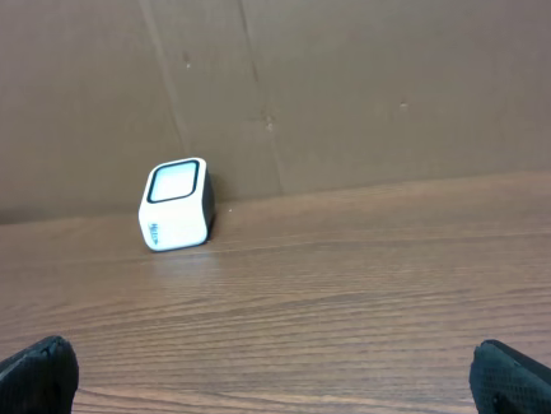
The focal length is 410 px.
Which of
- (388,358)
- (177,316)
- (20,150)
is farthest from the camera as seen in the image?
(20,150)

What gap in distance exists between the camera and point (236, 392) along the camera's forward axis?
324 mm

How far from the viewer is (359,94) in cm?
56.8

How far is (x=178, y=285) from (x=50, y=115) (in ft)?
1.409

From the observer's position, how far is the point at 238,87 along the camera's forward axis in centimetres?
60.2

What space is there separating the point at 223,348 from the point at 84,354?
0.477ft

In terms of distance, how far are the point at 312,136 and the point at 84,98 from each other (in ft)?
1.240

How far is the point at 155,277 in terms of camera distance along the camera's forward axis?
51.1cm

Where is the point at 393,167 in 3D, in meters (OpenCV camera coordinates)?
(0.173, -0.058, 0.603)

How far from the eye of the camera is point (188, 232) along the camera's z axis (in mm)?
552

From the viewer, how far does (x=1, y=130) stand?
74.3 centimetres

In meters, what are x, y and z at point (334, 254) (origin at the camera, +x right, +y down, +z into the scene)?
(0.067, 0.054, 0.473)

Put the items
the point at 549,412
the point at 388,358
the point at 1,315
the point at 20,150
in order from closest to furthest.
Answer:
the point at 549,412
the point at 388,358
the point at 1,315
the point at 20,150

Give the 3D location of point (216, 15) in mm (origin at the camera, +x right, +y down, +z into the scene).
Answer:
(-80, -262, 565)

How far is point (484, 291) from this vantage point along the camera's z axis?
367 mm

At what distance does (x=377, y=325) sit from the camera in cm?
35.6

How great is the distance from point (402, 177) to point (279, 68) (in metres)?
0.238

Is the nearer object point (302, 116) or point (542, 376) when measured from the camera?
point (542, 376)

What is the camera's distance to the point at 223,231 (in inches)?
23.08

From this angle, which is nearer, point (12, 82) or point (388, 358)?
point (388, 358)

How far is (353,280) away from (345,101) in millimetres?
272

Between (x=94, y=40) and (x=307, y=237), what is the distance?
0.439 metres
